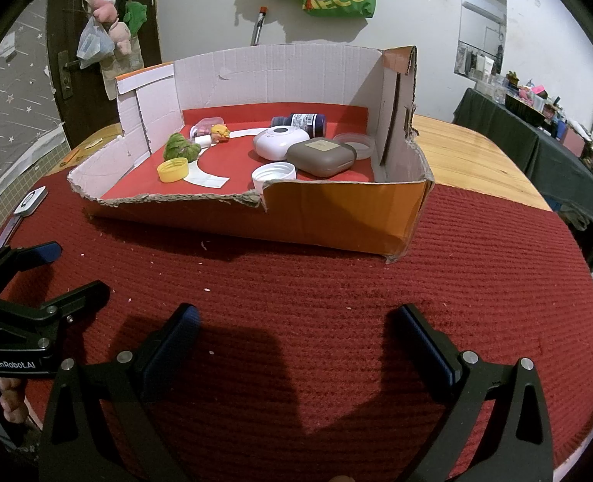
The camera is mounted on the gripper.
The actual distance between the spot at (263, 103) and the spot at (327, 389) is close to 29.8 centimetres.
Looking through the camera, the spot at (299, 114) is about 22.3 centimetres away.
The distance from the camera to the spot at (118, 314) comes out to 10.7 centimetres.
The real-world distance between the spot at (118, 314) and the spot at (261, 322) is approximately 8.8 centimetres.
